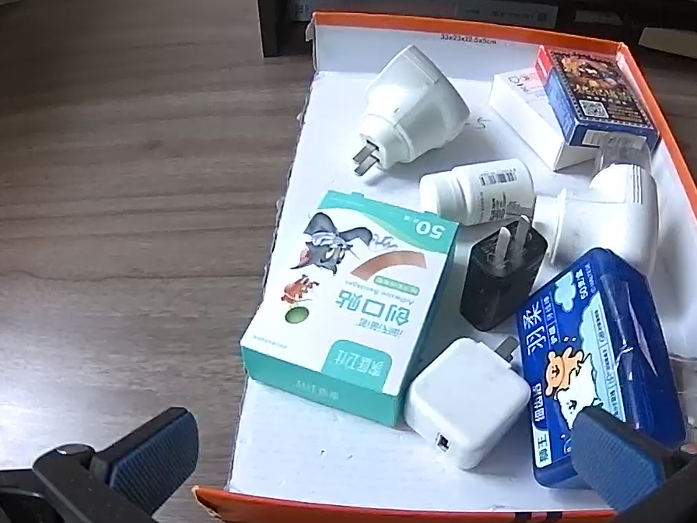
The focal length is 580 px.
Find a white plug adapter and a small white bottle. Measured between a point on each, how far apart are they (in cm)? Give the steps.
White plug adapter: pixel (411, 111), depth ≈ 32.3 cm
Small white bottle: pixel (477, 191), depth ≈ 30.0 cm
Gap in the image plane ≈ 6.0 cm
Depth gap = 32.3 - 30.0 = 2.3 cm
Distance = sqrt(gap in the image plane^2 + depth gap^2) = sqrt(6.0^2 + 2.3^2) = 6.4 cm
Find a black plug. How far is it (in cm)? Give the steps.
Pixel: (499, 274)
Edge pixels: (476, 329), (522, 217)
Size in the image = sqrt((522 - 476)^2 + (329 - 217)^2) = 121 px
Actual size ≈ 5.8 cm
Distance = focal length * actual size / size in the image = 580 * 5.8 / 121 = 27.8 cm
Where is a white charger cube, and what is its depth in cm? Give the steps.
Pixel: (467, 410)
Edge pixels: (428, 442), (505, 360)
Size in the image = sqrt((505 - 428)^2 + (442 - 360)^2) = 112 px
Actual size ≈ 4.7 cm
Distance = focal length * actual size / size in the image = 580 * 4.7 / 112 = 24.3 cm
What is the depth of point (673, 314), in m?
0.29
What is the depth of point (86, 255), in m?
0.31
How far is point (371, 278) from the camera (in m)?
0.26
